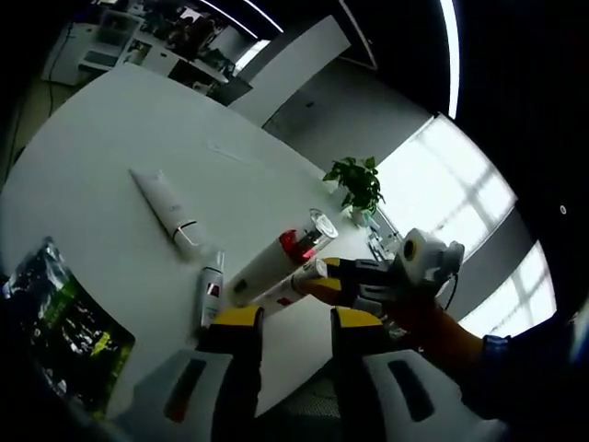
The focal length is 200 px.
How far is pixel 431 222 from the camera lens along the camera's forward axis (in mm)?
2077

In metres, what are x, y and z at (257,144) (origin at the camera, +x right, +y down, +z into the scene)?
(-0.188, -0.352, 0.830)

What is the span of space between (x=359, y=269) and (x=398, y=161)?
8.843 ft

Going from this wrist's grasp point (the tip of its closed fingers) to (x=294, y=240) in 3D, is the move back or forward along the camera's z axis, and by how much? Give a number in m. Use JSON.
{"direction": "forward", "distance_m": 0.079}

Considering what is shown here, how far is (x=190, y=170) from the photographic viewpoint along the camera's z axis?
0.352 m

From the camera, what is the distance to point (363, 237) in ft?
3.929

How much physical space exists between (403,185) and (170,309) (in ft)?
8.990

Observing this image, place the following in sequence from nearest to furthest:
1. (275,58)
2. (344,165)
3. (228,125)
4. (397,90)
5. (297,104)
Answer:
(228,125) < (344,165) < (275,58) < (397,90) < (297,104)

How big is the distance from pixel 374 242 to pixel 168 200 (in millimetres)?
1369

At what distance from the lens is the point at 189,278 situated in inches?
8.44

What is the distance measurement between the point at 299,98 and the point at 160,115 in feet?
12.818

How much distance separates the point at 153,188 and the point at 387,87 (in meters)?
3.745

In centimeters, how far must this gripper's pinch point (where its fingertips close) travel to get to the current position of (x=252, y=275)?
11.3

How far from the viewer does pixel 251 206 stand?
1.472 ft

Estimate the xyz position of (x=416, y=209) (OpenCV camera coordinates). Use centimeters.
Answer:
(154.6, -15.1, 220.7)

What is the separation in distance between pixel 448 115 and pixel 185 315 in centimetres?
345.2

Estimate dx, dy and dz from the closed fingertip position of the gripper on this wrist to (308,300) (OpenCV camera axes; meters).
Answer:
(0.024, 0.110, 0.246)

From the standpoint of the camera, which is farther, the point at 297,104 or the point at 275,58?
the point at 297,104

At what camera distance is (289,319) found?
29.5cm

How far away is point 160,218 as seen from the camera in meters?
0.221

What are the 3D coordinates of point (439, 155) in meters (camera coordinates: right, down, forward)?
(1.964, -0.915, 2.066)

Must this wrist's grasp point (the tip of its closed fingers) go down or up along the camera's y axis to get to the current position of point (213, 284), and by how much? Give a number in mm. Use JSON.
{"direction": "down", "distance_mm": 24}

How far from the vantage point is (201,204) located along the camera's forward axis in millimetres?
321

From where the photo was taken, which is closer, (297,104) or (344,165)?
(344,165)

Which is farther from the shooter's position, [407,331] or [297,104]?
[297,104]

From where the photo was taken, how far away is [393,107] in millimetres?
2503

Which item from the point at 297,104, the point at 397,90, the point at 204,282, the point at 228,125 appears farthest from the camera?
the point at 297,104
